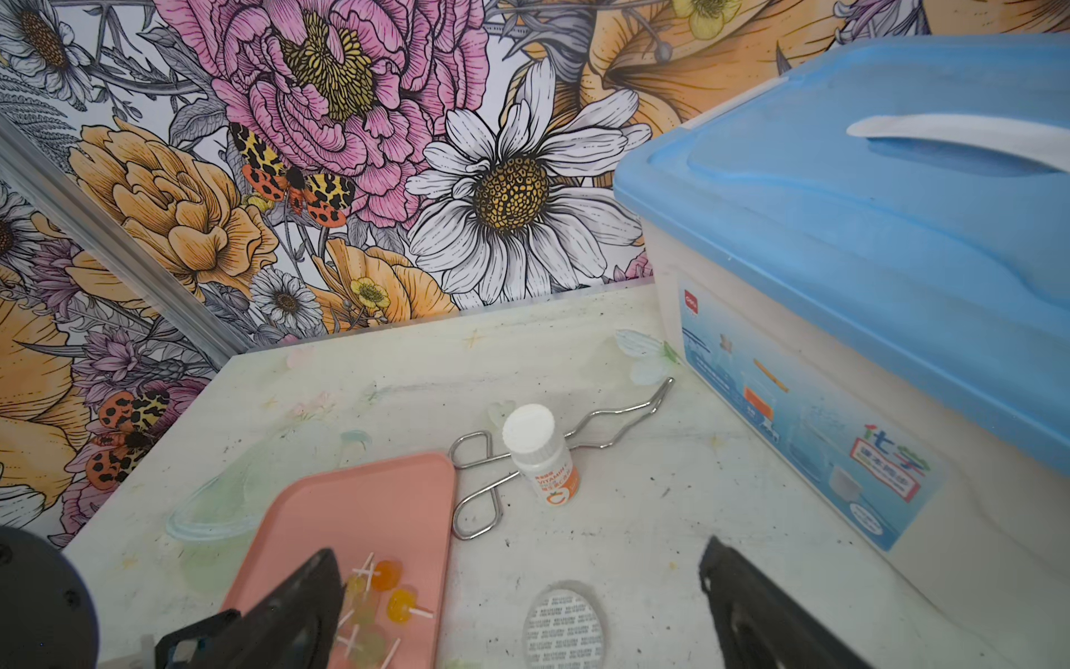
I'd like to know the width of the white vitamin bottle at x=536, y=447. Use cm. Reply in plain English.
Close to 3.9 centimetres.
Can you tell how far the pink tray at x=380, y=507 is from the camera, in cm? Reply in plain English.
I'd say 37.2 centimetres.
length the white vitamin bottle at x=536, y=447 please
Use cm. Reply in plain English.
close to 8.6 centimetres
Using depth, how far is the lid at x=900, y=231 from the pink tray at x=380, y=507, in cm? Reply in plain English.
Estimated: 42.1 centimetres.
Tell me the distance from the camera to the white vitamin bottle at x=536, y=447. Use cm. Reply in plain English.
Close to 26.8 centimetres.
